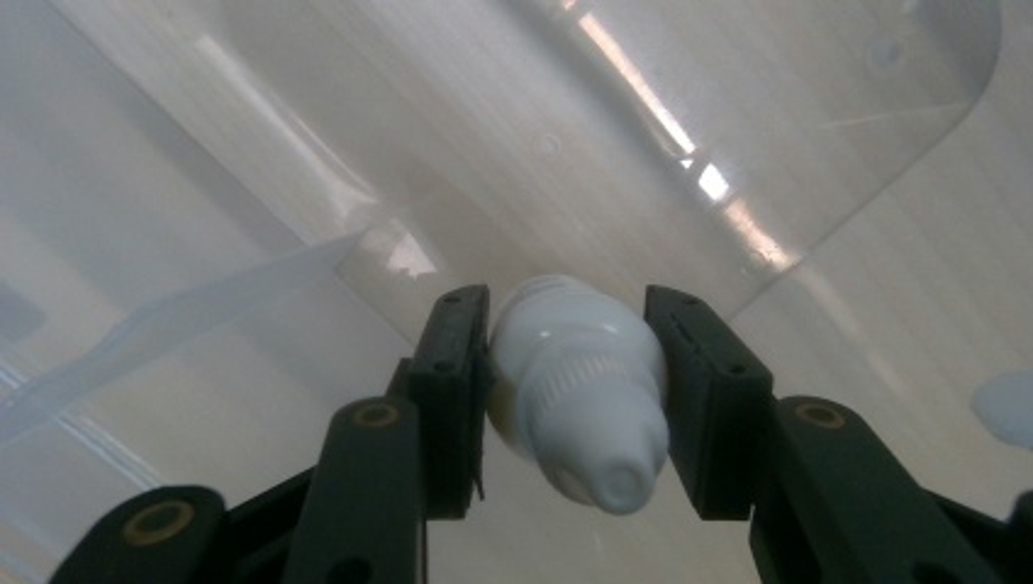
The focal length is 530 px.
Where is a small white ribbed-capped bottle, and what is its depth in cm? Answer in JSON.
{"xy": [581, 390], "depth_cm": 7.5}
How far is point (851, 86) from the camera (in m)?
0.145
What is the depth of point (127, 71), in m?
0.144
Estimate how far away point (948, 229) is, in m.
0.155
